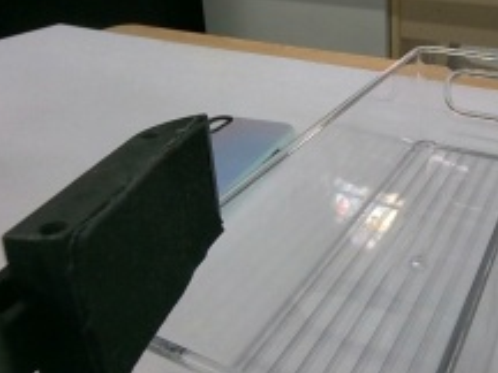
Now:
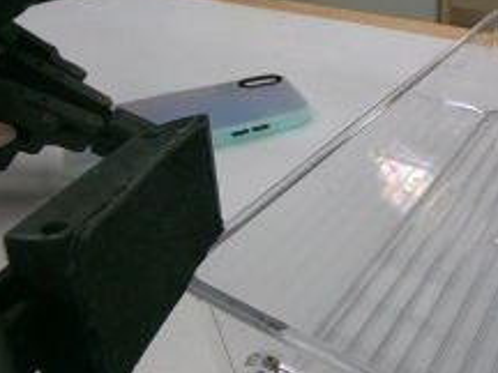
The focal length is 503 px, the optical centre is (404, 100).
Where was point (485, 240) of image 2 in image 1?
[405, 262]
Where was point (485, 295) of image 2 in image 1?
[401, 314]
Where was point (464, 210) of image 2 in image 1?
[388, 235]
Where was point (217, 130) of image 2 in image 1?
hidden
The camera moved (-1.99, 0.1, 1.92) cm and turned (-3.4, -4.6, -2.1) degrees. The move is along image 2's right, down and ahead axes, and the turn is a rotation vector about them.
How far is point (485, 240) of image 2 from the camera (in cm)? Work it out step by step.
Same point in image 1: (405, 262)
Lens distortion: small
Corrected for the turn = (405, 262) rotated by (3.4, 4.6, 2.1) degrees = (440, 231)
Disparity in x = 440 - 485 = -45 px
Pixels from centre = 440 - 404 = 36 px
Depth = (focal length * move right - pixels from centre * move ahead) / disparity = (503 * (-1.99) - 36 * 1.92) / (-45) = (-1000.97 - 69.12) / (-45) = -1070.09 / (-45) = 23.8 cm
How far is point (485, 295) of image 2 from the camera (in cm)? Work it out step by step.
Same point in image 1: (401, 314)
Lens distortion: small
Corrected for the turn = (401, 314) rotated by (3.4, 4.6, 2.1) degrees = (434, 280)
Disparity in x = 434 - 485 = -51 px
Pixels from centre = 434 - 404 = 30 px
Depth = (focal length * move right - pixels from centre * move ahead) / disparity = (503 * (-1.99) - 30 * 1.92) / (-51) = (-1000.97 - 57.6) / (-51) = -1058.57 / (-51) = 20.8 cm
